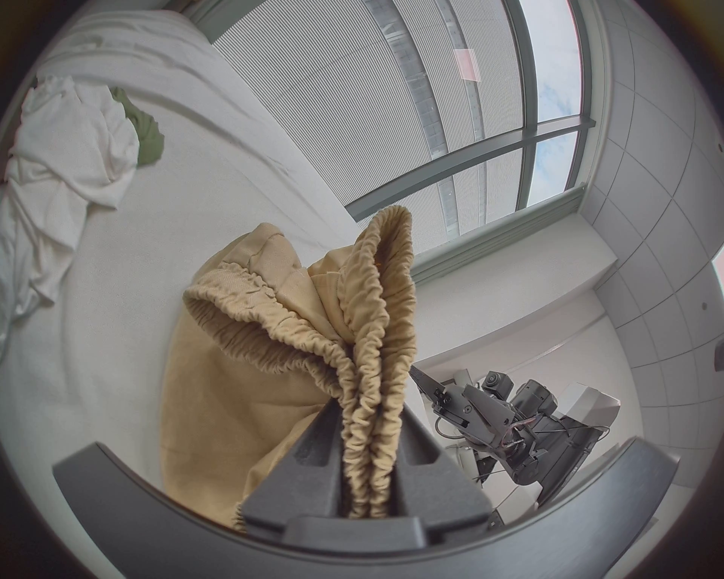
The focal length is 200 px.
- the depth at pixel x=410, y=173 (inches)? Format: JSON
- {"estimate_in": 49.1}
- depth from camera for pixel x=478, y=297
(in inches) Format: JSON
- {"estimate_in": 69.9}
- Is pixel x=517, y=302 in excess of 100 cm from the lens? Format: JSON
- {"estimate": true}
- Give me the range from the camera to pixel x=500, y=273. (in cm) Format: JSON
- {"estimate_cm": 174.9}
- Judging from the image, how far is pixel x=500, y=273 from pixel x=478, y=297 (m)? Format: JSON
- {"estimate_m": 0.358}
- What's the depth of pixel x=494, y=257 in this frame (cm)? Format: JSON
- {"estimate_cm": 182.4}
